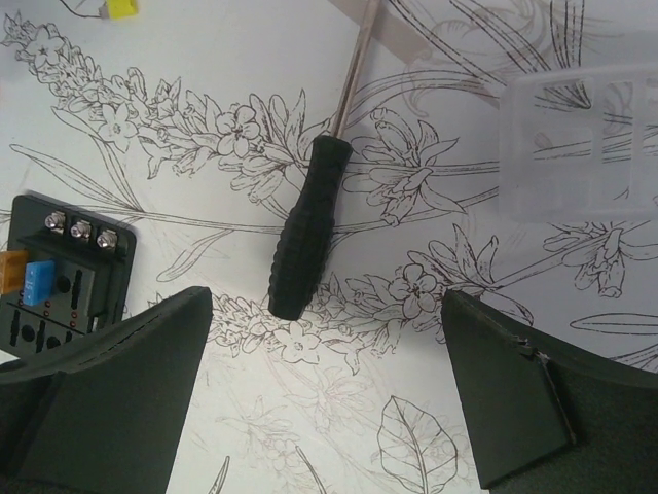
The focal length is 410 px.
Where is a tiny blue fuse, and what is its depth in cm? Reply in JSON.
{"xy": [39, 273], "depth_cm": 17.5}
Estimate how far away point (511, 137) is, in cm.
15.1
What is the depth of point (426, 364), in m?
0.168
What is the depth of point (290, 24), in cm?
16.4
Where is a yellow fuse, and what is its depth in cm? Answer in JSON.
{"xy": [14, 259], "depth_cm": 18.0}
